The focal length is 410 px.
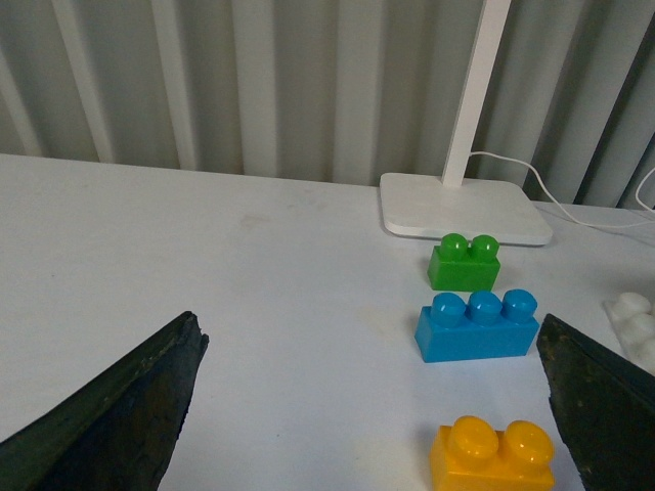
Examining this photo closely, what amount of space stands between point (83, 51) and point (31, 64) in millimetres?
123

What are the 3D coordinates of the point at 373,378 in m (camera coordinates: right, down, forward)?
(0.037, 0.104, 0.332)

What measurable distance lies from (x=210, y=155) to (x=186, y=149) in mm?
43

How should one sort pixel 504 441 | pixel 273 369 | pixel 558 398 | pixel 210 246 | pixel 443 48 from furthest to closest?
pixel 443 48 → pixel 210 246 → pixel 273 369 → pixel 504 441 → pixel 558 398

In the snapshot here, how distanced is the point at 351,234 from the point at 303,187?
15.0 centimetres

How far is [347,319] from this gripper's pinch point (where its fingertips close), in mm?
292

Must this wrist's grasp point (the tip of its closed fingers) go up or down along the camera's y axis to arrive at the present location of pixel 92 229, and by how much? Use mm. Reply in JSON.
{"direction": "up", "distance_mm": 45}

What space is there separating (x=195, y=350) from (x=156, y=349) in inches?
0.57

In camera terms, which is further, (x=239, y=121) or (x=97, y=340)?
(x=239, y=121)

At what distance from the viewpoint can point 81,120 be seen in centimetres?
70.4

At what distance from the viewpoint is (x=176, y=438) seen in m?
0.089

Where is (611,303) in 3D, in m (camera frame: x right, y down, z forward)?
(0.298, 0.055, 0.425)

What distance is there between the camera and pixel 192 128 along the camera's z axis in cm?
66.2

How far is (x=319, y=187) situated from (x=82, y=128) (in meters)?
0.443

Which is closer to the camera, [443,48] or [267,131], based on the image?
[443,48]

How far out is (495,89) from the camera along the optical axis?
0.601 metres

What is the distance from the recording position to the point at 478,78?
51.8 cm

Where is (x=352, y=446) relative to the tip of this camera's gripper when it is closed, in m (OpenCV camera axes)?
(0.007, 0.117, 0.180)

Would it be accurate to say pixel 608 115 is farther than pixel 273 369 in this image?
Yes

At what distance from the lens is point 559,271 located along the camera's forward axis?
0.474 metres

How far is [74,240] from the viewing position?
0.479 metres

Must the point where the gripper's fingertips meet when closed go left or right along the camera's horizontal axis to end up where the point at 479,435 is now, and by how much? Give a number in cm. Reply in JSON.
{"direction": "right", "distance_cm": 7.6}

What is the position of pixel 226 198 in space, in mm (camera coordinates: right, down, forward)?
(-145, -76, 589)

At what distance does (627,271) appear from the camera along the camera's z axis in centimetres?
48.1

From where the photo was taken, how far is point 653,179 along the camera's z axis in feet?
2.000

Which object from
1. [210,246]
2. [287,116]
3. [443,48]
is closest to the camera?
[210,246]

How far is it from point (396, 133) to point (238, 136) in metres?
0.266
